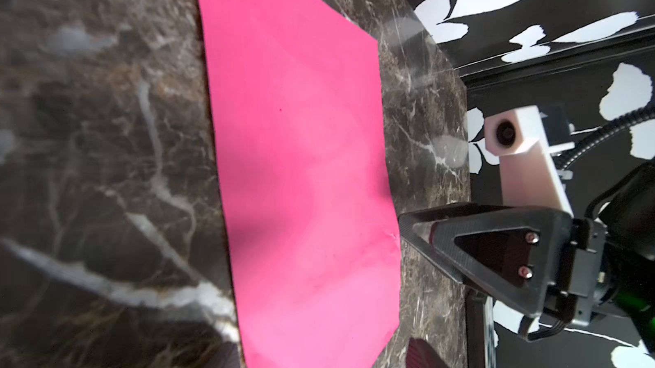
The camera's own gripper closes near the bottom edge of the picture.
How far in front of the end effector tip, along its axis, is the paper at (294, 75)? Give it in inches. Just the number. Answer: 3.0
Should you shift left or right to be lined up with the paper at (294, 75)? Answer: left
